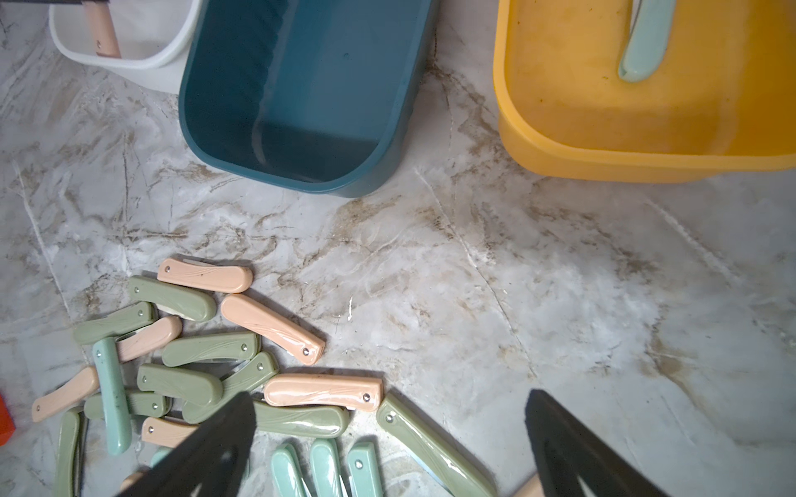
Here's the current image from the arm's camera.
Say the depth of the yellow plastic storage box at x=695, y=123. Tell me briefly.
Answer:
Looks like 17.9 centimeters.
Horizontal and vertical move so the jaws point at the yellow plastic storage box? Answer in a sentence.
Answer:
Translate 19.3 centimeters right and 7.4 centimeters up.
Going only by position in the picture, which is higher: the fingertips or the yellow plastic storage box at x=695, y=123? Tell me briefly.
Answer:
In the picture, the yellow plastic storage box at x=695, y=123 appears higher than the fingertips.
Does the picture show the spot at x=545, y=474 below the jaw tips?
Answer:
Yes.
